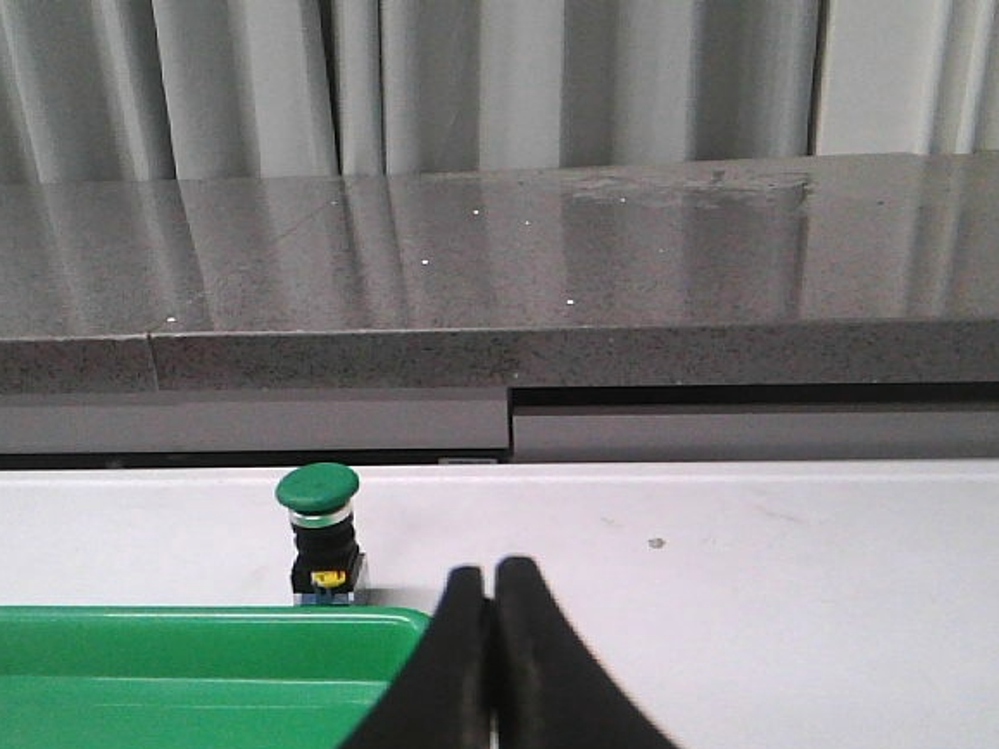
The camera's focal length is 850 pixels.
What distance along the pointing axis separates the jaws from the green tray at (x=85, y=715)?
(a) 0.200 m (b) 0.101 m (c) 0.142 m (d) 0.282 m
a
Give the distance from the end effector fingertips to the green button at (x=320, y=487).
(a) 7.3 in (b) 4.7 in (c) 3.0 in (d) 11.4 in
d
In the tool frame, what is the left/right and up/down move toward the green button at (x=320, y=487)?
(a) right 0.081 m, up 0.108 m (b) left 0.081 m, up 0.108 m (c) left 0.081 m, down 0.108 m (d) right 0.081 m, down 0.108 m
c
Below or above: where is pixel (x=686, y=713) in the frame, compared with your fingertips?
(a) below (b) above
a
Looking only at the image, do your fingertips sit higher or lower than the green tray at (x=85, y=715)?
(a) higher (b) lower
a
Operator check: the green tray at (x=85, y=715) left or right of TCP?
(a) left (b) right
a
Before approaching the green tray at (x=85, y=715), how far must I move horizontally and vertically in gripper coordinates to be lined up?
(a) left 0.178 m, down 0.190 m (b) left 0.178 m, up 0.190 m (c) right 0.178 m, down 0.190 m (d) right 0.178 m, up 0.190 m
a
